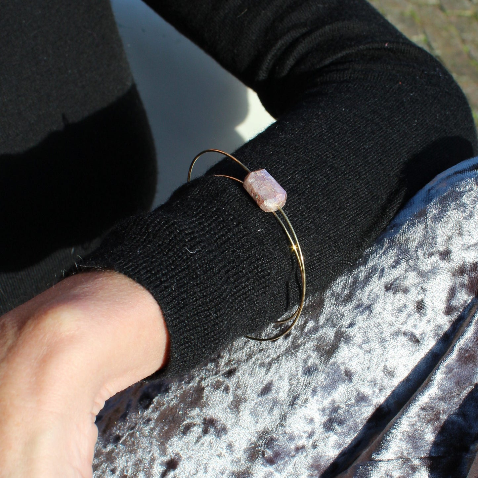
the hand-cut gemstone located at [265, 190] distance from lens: 219 mm
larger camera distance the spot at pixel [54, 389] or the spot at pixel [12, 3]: the spot at pixel [12, 3]
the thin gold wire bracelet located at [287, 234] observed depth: 222 mm
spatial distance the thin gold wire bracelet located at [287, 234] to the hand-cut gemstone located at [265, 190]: 16 mm
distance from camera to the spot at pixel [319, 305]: 239 mm
